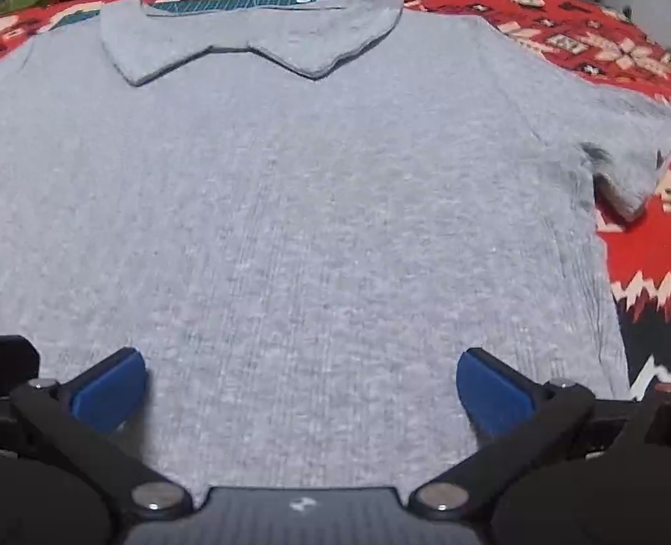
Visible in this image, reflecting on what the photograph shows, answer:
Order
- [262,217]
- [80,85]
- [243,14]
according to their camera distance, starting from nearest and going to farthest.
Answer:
[262,217] < [80,85] < [243,14]

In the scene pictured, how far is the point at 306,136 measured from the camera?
0.246 m

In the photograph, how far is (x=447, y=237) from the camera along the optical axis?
0.650 ft

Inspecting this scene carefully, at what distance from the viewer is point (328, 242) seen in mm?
196

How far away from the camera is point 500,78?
0.295 meters

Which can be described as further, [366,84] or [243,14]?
[243,14]

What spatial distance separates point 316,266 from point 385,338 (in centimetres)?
4.1

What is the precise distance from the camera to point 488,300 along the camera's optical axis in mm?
177

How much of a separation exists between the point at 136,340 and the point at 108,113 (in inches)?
6.92

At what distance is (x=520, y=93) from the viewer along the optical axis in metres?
0.281

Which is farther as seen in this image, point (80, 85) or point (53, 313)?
point (80, 85)

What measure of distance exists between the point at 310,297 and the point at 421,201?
2.81 inches

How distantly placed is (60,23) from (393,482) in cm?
52.5

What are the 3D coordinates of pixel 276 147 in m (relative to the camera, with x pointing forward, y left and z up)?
(0.240, 0.030, 0.064)

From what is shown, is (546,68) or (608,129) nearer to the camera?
(608,129)

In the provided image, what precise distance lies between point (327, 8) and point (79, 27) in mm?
234

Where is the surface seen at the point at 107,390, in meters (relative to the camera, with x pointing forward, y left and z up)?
(0.108, 0.056, -0.030)

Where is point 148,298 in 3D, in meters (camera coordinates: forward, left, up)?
(0.176, 0.071, -0.011)

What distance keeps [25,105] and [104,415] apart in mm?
284

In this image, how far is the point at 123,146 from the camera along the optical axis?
0.242m

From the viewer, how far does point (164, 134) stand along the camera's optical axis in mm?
248

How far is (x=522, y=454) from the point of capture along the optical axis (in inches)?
2.69

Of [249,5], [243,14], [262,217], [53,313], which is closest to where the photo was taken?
[53,313]
